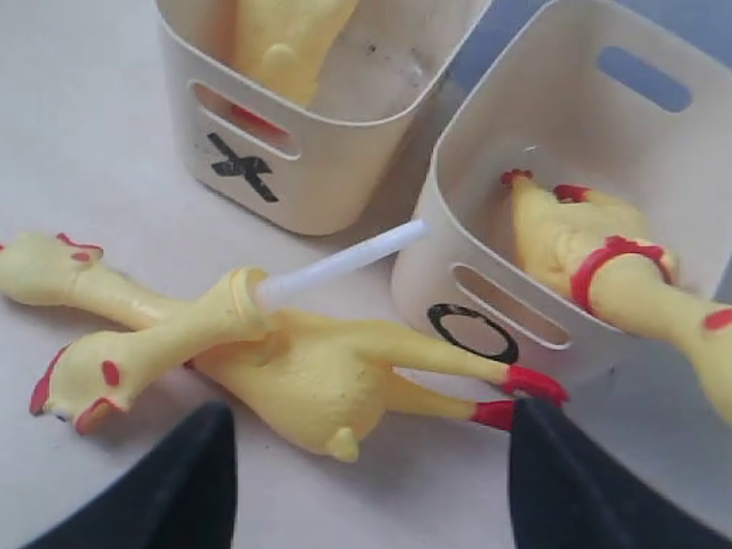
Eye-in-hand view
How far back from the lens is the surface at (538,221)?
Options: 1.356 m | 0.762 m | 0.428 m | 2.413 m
0.428 m

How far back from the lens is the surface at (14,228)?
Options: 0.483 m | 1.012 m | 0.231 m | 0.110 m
0.483 m

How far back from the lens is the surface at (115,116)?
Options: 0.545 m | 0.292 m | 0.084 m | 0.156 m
0.545 m

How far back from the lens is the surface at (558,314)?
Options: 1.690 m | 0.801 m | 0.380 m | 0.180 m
0.380 m

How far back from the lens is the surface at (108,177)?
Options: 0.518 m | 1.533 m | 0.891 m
0.518 m

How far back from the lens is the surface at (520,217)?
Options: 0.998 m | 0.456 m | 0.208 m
0.456 m

